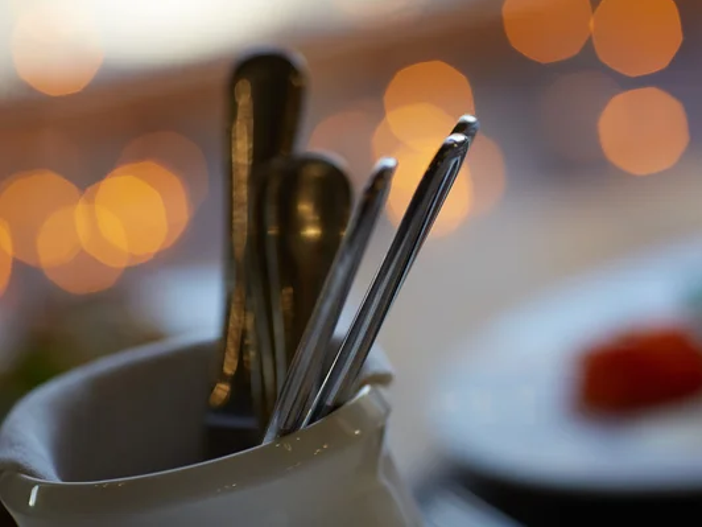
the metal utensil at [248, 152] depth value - 38.8 centimeters
